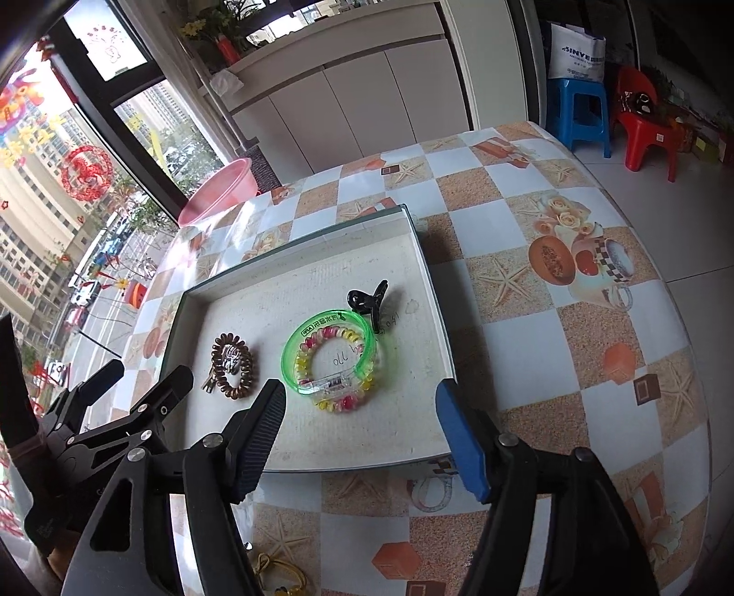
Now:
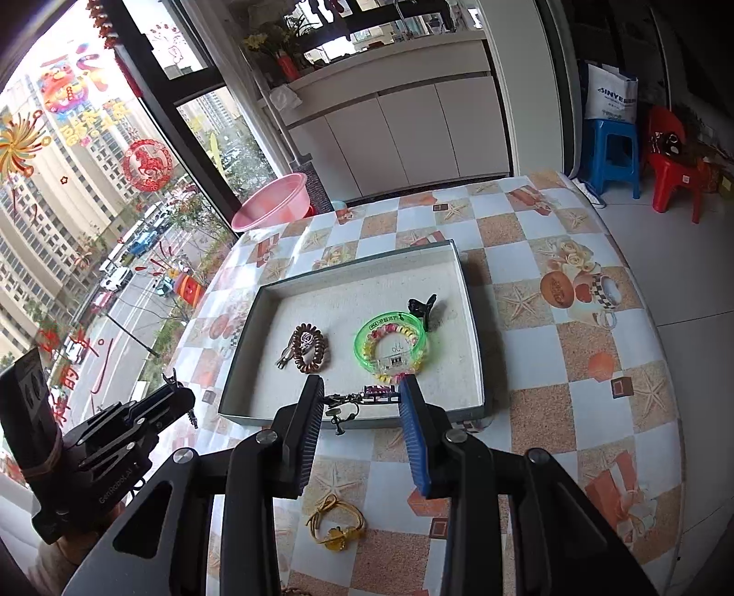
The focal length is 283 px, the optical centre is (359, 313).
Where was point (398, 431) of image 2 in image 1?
[351, 475]
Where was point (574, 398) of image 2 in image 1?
[589, 412]
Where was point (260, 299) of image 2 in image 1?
[185, 306]
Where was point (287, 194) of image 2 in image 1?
[231, 182]
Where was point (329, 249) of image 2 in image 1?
[260, 235]
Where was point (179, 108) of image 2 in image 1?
[117, 108]
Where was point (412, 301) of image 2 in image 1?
[353, 294]
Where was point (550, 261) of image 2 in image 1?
[538, 223]
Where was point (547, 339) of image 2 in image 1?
[547, 330]
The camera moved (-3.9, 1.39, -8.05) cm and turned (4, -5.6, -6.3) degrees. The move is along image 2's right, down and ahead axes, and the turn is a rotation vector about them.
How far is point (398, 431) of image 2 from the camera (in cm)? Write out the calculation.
Same point in image 1: (351, 475)
Lens distortion: too large to triangulate
Estimated depth ≈ 24.5 cm
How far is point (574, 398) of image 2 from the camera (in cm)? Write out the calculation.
Same point in image 1: (589, 412)
Lens distortion: too large to triangulate
Estimated depth ≈ 19.1 cm
